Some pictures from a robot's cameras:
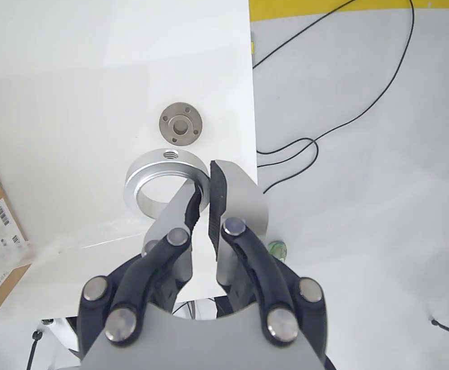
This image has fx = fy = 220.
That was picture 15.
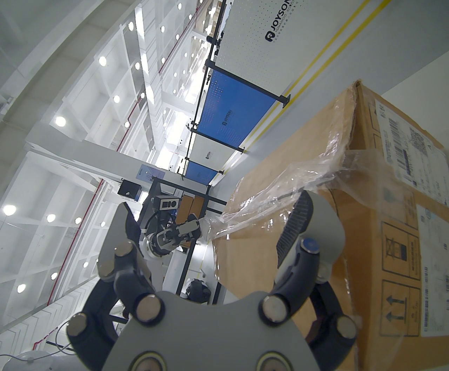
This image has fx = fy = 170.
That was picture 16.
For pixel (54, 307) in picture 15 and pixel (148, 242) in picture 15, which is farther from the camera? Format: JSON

{"result": "pixel (54, 307) in picture 15"}

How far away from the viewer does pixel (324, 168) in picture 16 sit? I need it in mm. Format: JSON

{"result_mm": 126}

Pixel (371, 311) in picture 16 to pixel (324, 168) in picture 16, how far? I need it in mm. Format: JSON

{"result_mm": 93}

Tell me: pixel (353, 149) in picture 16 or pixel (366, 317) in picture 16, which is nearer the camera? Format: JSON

{"result": "pixel (366, 317) in picture 16"}

